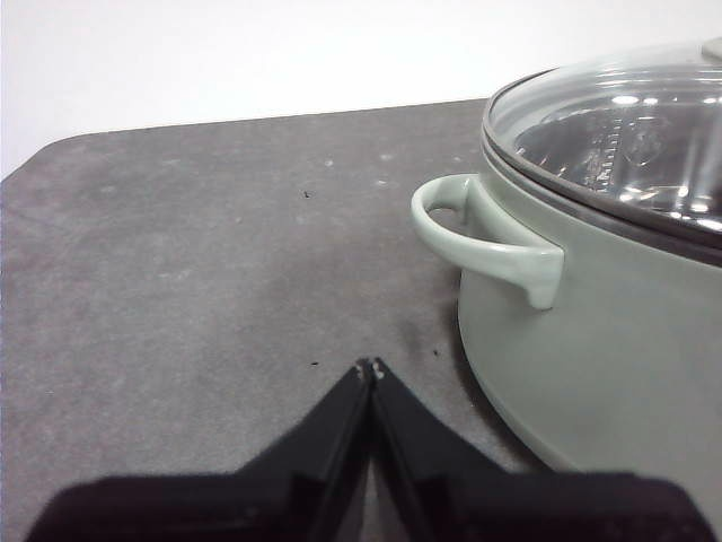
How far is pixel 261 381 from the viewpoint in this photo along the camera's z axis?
29.4 centimetres

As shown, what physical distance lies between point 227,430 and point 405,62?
0.598 meters

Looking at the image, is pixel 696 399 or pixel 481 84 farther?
pixel 481 84

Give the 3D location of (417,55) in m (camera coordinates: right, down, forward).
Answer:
(0.067, -0.300, 0.714)

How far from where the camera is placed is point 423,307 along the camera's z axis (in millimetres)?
344

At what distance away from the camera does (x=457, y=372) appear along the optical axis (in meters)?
0.293

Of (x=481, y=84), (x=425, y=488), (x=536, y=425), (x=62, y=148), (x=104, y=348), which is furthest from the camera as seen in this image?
(x=481, y=84)

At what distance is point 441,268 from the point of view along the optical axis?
0.383 meters

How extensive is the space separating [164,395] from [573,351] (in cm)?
21.9

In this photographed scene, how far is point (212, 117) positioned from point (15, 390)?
0.511 m

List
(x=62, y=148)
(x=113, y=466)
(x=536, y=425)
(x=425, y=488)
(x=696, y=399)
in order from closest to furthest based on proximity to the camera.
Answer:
(x=425, y=488)
(x=696, y=399)
(x=536, y=425)
(x=113, y=466)
(x=62, y=148)

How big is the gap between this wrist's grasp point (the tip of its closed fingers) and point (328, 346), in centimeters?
18.7

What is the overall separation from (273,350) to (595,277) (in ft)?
0.671

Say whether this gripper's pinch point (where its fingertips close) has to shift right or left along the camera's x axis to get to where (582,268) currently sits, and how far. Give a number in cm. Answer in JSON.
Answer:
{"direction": "right", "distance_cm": 7.0}

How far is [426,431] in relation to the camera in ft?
0.302

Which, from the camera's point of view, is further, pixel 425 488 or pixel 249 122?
pixel 249 122

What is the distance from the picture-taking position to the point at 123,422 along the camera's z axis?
274 millimetres

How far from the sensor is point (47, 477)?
9.76 inches

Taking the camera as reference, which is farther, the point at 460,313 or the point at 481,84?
the point at 481,84

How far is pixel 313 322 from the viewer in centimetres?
33.7

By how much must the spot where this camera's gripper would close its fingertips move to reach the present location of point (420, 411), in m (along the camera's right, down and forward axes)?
(0.010, 0.001, -0.032)

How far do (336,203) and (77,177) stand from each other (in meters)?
0.308

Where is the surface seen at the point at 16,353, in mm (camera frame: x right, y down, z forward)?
(-222, 52, 324)

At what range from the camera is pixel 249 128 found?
69.0cm

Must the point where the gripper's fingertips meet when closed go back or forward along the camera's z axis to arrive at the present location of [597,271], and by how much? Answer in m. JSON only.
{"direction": "forward", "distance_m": 0.032}

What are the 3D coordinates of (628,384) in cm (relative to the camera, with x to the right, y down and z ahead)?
(8.7, 3.8, 17.3)

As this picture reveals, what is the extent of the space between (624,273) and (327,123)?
0.582 m
